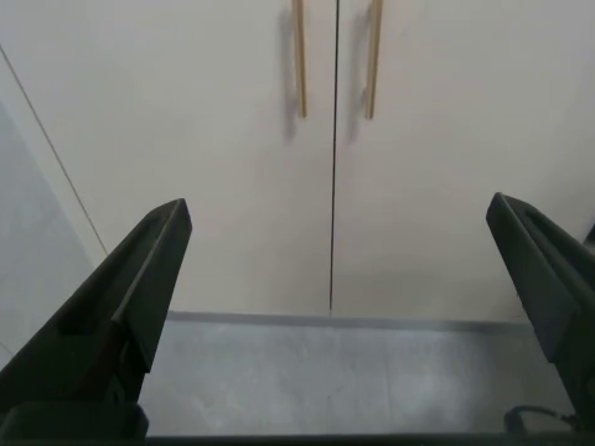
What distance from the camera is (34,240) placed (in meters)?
0.58

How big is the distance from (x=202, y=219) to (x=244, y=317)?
32.5 centimetres

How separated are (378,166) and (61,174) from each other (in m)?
0.45

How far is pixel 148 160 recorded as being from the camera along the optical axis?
0.56 metres

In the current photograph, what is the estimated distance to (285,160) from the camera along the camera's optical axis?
0.54 metres

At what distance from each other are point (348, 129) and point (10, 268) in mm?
480

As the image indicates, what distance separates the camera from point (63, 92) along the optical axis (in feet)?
1.65

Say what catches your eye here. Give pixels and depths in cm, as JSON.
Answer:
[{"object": "double cabinet doors", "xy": [337, 148], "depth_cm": 52.4}]

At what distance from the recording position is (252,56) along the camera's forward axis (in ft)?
1.48

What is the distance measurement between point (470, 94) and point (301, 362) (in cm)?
60.1

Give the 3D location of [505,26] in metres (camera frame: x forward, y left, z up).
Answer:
(0.407, -0.213, 0.202)

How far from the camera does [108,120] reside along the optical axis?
523 millimetres

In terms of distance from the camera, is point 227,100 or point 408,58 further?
point 227,100

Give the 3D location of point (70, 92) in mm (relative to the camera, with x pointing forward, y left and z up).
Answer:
(501, 277, 159)

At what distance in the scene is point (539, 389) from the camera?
0.78 m

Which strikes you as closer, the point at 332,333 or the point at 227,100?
the point at 227,100

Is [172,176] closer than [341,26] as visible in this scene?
No

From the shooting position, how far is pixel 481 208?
1.881 feet
